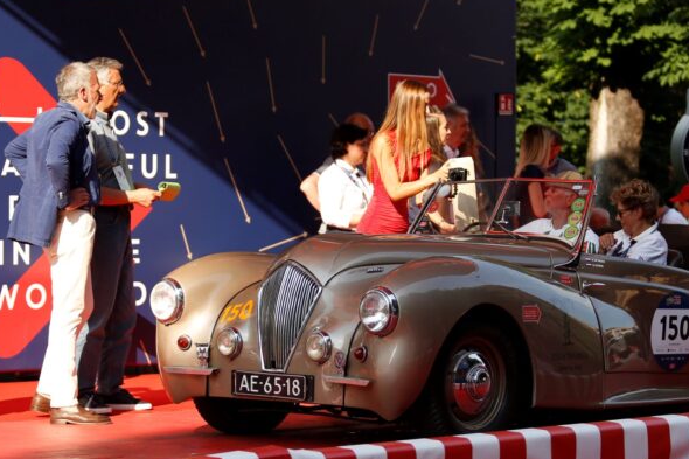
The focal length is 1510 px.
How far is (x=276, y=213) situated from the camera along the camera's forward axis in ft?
40.2

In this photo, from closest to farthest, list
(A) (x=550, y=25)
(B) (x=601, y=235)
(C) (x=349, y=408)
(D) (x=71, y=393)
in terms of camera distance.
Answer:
(C) (x=349, y=408) → (D) (x=71, y=393) → (B) (x=601, y=235) → (A) (x=550, y=25)

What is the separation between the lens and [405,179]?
8.51 meters

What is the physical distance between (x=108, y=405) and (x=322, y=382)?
8.25 ft

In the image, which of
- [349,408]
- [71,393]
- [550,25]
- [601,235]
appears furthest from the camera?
[550,25]

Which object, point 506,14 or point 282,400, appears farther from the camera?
point 506,14

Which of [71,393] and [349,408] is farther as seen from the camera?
[71,393]

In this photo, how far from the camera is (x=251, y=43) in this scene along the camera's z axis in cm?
1212

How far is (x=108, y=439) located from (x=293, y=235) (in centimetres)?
468

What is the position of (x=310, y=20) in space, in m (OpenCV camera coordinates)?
(-0.28, -1.70, 12.41)

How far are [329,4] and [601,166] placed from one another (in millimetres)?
13101

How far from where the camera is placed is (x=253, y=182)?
1214 centimetres

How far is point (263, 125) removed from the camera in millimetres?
12172

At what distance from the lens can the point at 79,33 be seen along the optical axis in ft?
37.0

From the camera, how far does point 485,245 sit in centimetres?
752

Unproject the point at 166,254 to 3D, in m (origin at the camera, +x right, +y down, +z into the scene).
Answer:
(-1.38, 0.19, 11.71)

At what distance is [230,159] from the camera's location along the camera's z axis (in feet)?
39.4

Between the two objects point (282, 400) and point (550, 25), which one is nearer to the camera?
point (282, 400)

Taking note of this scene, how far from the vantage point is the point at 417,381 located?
6.58 meters

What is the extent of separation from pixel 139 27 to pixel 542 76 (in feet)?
67.3

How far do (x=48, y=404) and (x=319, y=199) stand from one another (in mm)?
2438

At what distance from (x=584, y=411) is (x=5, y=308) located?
4.75 metres

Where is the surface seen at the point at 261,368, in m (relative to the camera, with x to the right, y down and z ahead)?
(-0.39, 0.65, 7.10)
